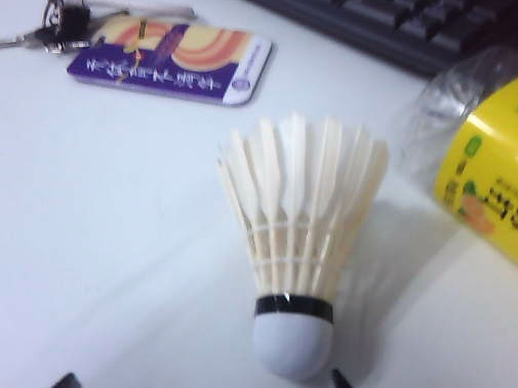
Q: With x increasing to the right across the image, is the x-coordinate of the shuttlecock @ (x=302, y=181) greater than that of the yellow label @ (x=505, y=179)?
A: no
Q: From the viewpoint of someone facing the lens, which side is the yellow label @ (x=505, y=179) on when compared to the shuttlecock @ (x=302, y=181), right or left?
A: left
Q: Which half of the picture (left or right) would you mask so that the part of the keyboard @ (x=423, y=10) stays visible?
A: left
